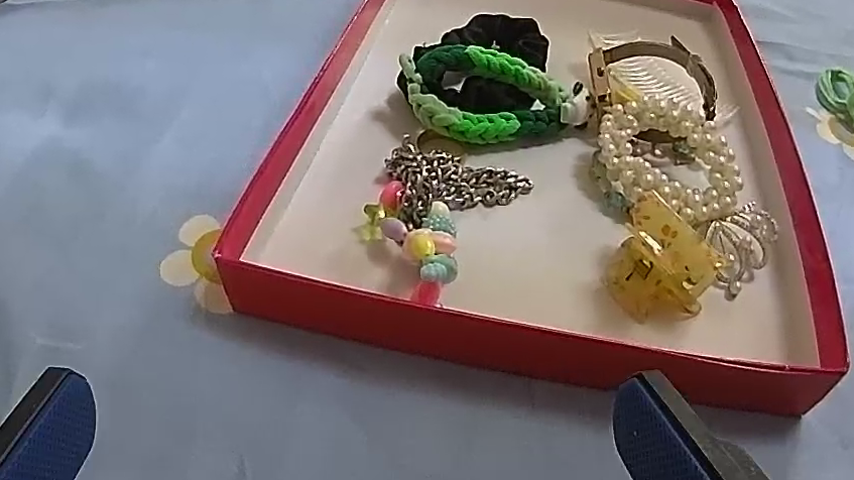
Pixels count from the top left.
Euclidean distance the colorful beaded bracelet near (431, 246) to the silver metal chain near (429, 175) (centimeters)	4.9
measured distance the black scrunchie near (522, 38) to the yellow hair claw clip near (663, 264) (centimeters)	14.5
